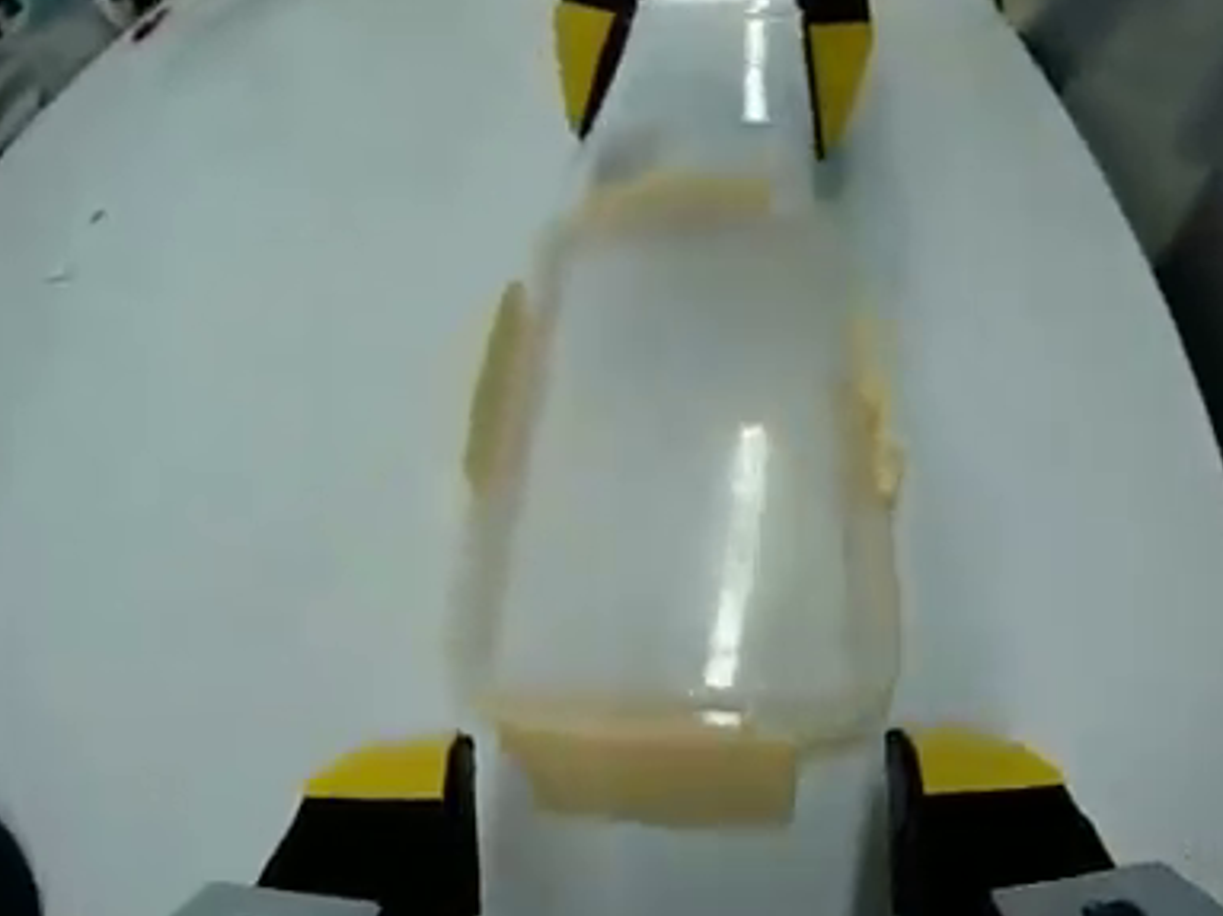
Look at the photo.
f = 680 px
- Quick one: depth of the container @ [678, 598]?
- ~166mm
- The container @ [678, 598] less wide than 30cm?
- yes
